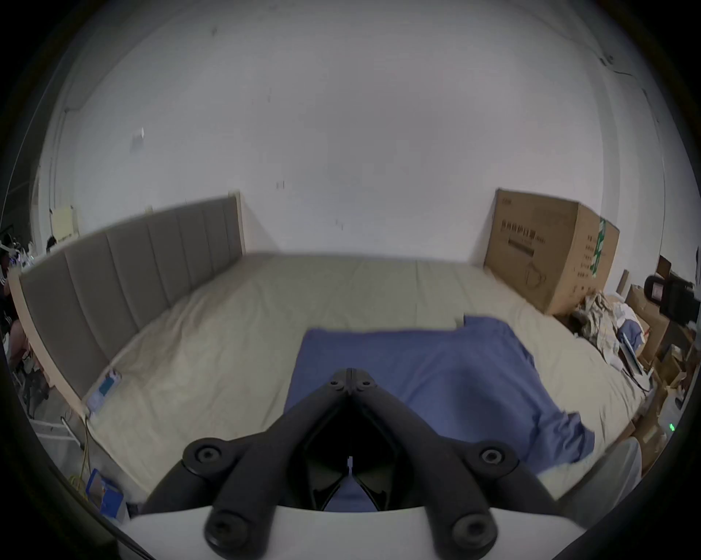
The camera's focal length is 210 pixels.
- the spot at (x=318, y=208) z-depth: 1065 millimetres
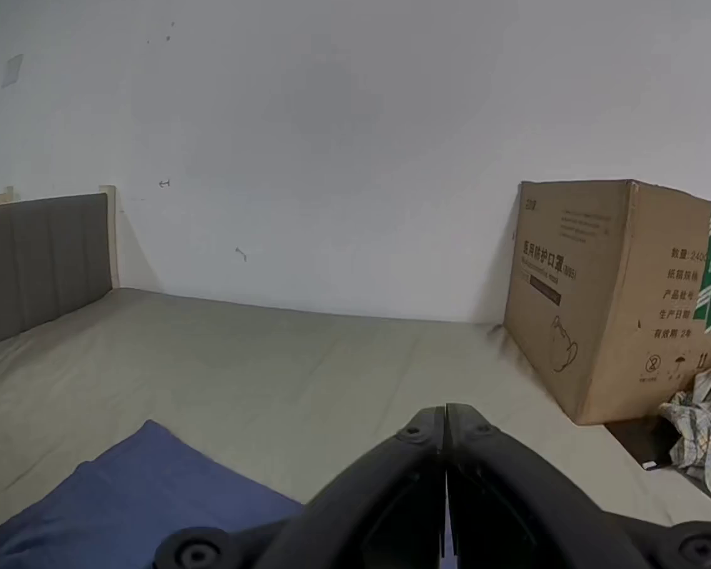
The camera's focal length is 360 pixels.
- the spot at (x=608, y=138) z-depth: 927 millimetres
